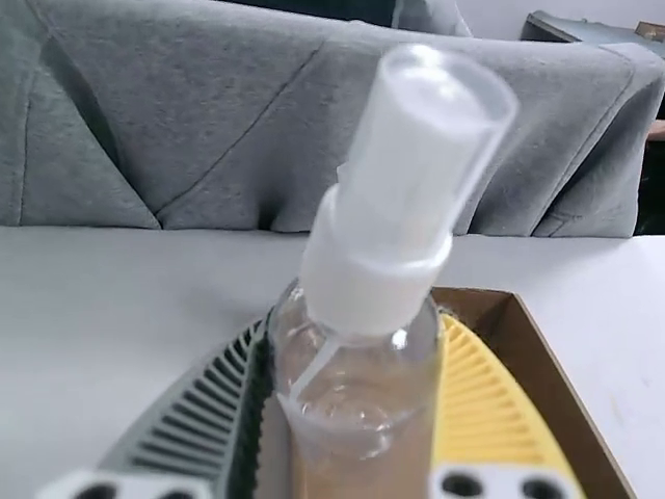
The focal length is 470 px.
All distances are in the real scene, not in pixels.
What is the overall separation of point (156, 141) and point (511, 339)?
0.939 feet

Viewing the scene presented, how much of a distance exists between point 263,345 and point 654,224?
5.310 ft

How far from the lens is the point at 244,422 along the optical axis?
0.091 meters

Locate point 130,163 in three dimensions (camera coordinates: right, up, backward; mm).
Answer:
(-152, 65, -354)

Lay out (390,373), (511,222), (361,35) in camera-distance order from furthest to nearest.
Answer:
(511,222) → (361,35) → (390,373)

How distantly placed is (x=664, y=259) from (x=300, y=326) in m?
0.545

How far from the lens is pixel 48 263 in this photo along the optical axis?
1.208 ft

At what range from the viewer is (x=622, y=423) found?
32.1cm

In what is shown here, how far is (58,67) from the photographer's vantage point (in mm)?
295

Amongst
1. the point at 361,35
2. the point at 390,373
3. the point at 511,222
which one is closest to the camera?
the point at 390,373

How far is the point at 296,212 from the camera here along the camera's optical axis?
1.327ft

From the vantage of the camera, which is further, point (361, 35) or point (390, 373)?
point (361, 35)

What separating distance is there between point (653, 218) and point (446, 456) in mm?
1635

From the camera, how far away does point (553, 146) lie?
38.1cm

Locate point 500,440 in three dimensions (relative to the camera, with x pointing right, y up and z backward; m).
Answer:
(0.029, -0.033, -0.082)

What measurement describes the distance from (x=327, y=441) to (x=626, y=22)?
7.680 feet

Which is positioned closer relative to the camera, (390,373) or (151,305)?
(390,373)

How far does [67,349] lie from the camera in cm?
30.6

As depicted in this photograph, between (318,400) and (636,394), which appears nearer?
(318,400)

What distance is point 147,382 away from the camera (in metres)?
0.294

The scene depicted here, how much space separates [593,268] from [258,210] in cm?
33.6

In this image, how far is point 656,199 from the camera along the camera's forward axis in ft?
4.624

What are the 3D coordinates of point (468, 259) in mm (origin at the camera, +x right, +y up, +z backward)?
(131, -8, -455)
